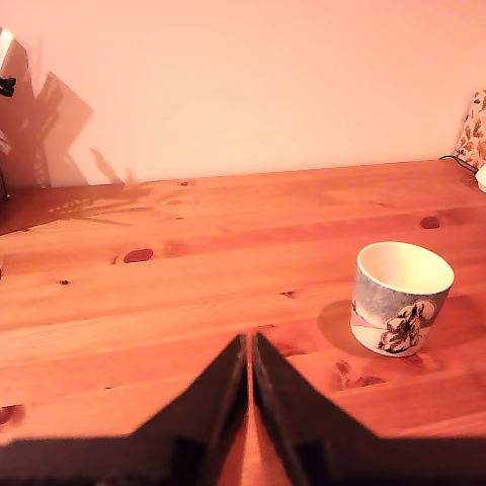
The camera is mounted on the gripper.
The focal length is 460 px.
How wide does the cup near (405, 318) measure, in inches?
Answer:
Approx. 2.9in
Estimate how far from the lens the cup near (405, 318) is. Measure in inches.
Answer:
Approx. 15.8in
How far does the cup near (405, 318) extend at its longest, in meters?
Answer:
Approx. 0.111m
